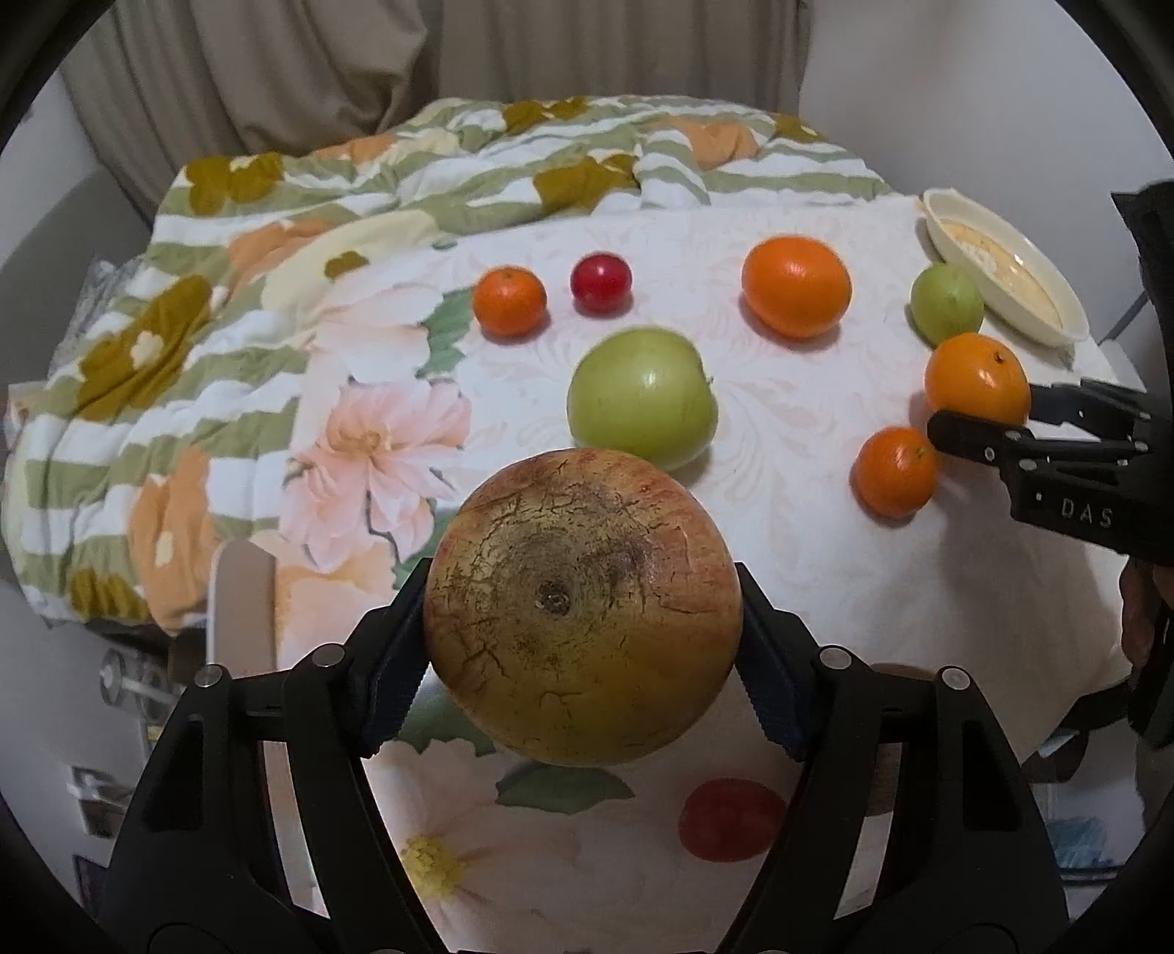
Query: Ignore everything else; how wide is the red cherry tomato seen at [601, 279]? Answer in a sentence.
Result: The span of the red cherry tomato seen at [601, 279] from edge to edge is 30 millimeters.
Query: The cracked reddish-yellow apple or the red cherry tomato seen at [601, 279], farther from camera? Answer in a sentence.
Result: Comparing the cracked reddish-yellow apple with the red cherry tomato seen at [601, 279], the object at greater depth is the red cherry tomato.
